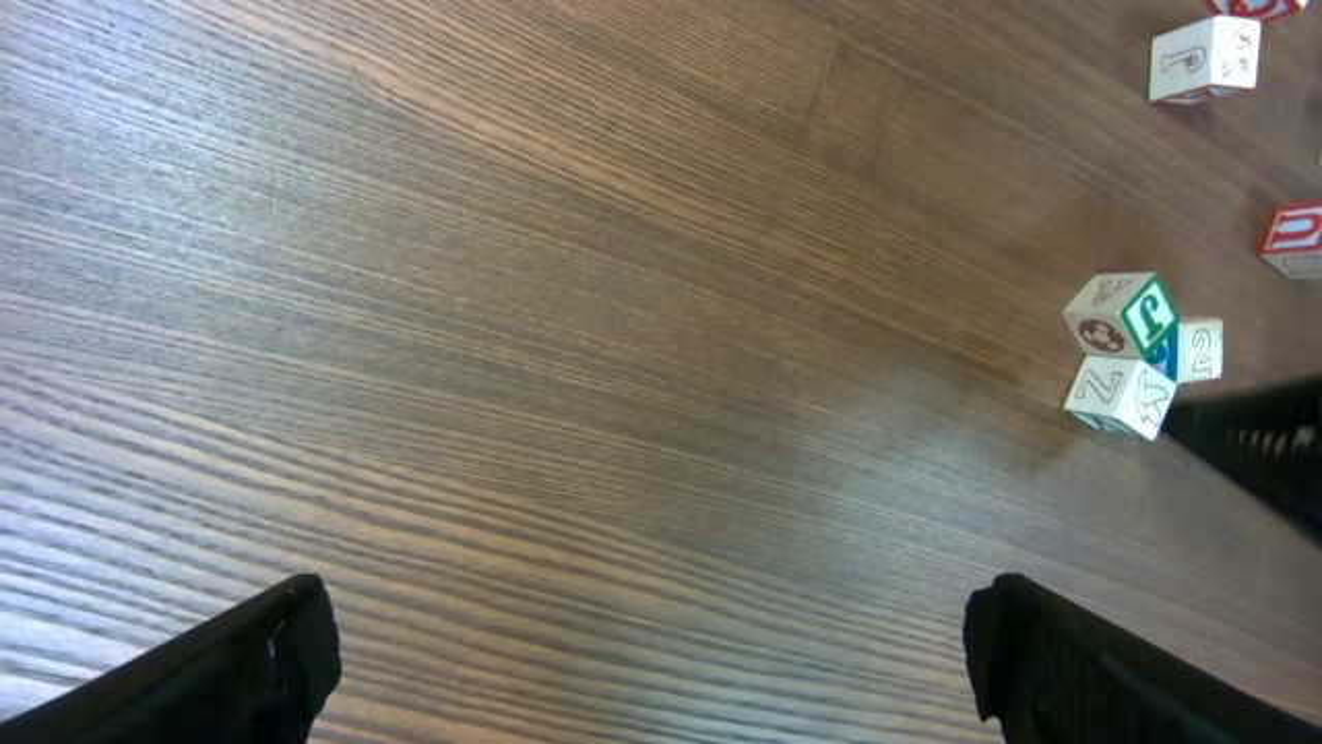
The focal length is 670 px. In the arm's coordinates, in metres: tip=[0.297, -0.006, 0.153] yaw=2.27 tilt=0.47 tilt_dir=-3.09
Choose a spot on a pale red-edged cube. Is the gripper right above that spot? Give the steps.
Pale red-edged cube: at (1292, 240)
Going straight down, the gripper lands at: (529, 425)
Error right in the image ≈ 0.402 m
Error up in the image ≈ 0.084 m
Image right, in the arm's axes = (cos(yaw), sin(yaw)) = (cos(2.27), sin(2.27)) = (-0.644, 0.765)
Image up, in the arm's axes = (-sin(yaw), cos(yaw)) = (-0.765, -0.644)
Move = error right · image right + error up · image up = 0.402 · (-0.644, 0.765) + 0.084 · (-0.765, -0.644) = (-0.323, 0.253) m
New position = tip + move = (0.297, -0.006) + (-0.323, 0.253) = (-0.026, 0.247) m
Length of the move = √((-0.323)² + 0.253²) = 0.410 m
Lined up (within 0.02 m)? 0.410 ≥ 0.02, so no
